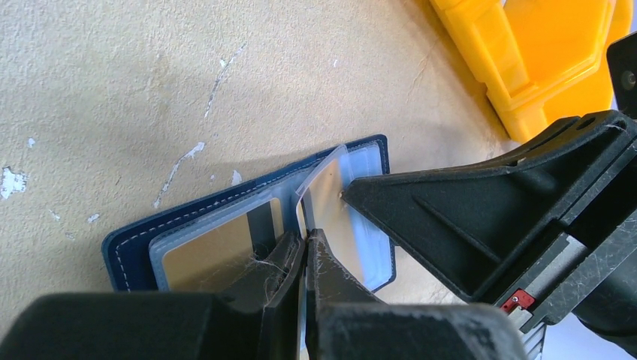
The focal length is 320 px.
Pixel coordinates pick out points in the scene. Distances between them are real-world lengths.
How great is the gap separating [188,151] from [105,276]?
2.06 inches

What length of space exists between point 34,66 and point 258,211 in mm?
88

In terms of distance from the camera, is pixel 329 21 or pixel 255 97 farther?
pixel 329 21

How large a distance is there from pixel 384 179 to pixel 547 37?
7.96 inches

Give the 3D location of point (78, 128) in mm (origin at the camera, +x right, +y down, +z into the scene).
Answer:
(-77, -17, 101)

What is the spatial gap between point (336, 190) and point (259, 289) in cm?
10.2

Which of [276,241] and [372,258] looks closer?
[276,241]

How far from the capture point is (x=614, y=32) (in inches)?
9.64

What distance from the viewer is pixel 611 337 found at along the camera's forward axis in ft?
0.475

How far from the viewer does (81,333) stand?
3.0 centimetres

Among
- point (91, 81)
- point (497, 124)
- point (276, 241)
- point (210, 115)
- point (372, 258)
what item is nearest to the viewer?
point (91, 81)

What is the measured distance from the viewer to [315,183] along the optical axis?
0.162 m

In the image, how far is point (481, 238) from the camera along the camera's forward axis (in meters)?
0.151

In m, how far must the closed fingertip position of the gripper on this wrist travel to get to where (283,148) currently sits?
0.043

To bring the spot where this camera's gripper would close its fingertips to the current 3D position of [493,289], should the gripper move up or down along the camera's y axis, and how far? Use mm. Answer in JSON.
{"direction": "down", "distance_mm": 22}

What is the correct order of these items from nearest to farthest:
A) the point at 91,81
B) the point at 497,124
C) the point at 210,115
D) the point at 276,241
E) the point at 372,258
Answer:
the point at 91,81 < the point at 210,115 < the point at 276,241 < the point at 372,258 < the point at 497,124

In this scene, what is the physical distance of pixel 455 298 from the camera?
1.054ft

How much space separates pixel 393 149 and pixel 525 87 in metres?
0.123

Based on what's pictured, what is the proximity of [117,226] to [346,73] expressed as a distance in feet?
0.427

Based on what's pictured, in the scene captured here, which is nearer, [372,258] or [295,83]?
[295,83]

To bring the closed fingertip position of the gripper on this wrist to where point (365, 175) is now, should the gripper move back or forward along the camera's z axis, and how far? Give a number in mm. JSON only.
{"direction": "forward", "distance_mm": 42}

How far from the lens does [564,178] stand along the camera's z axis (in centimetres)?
13.7

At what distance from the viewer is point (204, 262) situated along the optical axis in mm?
130

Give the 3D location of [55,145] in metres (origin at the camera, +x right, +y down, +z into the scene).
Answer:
(-0.082, -0.011, 0.097)

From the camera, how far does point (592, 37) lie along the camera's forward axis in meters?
0.229

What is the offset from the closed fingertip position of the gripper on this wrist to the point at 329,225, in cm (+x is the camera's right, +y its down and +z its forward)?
(1.1, -0.2, 2.4)

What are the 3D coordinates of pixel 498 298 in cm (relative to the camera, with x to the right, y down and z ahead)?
(7.4, 4.9, 13.6)
